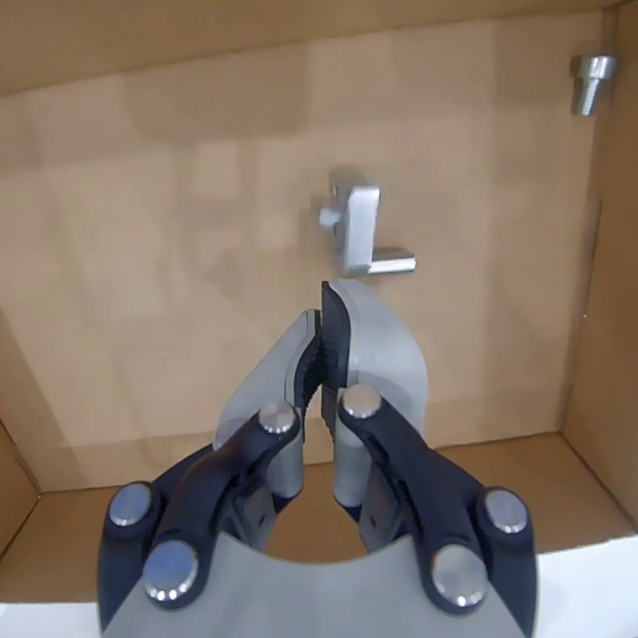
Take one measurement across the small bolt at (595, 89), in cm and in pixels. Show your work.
Actual size ≈ 1.9 cm
Edges: (594, 110), (597, 55)
Apparent size = √((597 - 594)² + (110 - 55)²) = 55 px
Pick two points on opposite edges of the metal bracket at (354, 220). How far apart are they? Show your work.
Actual size ≈ 4.6 cm
Edges: (330, 173), (382, 273)
Apparent size = √((382 - 330)² + (273 - 173)²) = 113 px
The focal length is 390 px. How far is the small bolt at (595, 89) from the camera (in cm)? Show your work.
Depth = focal length · actual size / apparent size = 390 · 1.9 / 55 = 13.5 cm
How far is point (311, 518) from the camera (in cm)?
19.0
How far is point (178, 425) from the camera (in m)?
0.201
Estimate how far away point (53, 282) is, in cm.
16.7
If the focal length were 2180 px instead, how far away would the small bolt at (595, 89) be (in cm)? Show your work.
Depth = focal length · actual size / apparent size = 2180 · 1.9 / 55 = 75.3 cm
